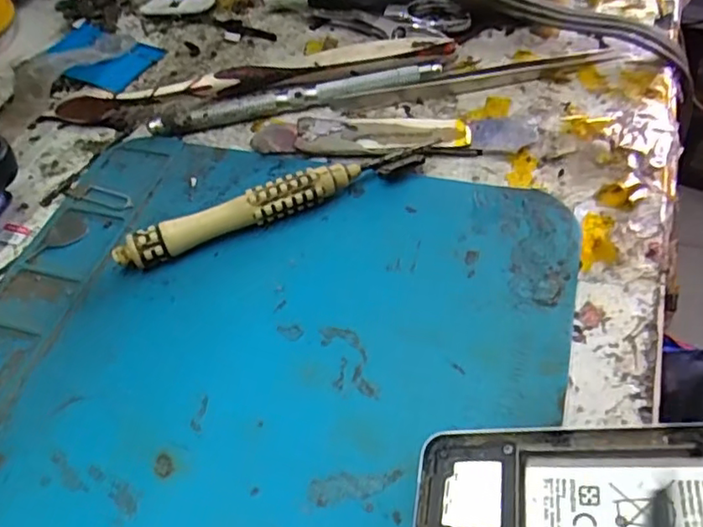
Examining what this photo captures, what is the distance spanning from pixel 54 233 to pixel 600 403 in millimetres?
204

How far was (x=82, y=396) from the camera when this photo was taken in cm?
18.9

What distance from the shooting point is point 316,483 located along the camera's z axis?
167mm

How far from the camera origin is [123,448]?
0.179 meters

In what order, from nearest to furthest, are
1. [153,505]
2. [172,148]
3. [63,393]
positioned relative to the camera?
[153,505]
[63,393]
[172,148]

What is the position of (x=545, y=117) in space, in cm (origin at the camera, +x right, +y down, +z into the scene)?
(8.1, -6.1, 25.4)

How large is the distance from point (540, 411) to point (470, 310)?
0.039 metres

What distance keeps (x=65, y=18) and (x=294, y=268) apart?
0.791 feet

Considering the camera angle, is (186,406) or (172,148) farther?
(172,148)

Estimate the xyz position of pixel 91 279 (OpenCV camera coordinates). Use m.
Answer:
(-0.095, 0.006, 0.220)

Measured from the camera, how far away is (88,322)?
0.207 meters

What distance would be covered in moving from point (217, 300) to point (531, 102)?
158mm

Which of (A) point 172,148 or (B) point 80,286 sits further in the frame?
(A) point 172,148

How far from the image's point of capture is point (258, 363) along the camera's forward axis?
0.635ft

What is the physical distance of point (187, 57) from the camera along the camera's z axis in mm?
311

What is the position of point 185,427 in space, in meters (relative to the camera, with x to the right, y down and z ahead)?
(-0.050, 0.049, 0.181)

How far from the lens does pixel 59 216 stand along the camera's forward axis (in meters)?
0.242

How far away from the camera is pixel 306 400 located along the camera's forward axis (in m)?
0.183

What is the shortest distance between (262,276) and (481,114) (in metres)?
0.119

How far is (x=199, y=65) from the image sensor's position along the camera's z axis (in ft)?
1.004

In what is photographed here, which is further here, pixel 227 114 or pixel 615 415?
pixel 227 114

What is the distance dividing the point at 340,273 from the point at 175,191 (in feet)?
0.270

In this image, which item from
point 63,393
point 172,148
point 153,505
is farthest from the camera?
point 172,148
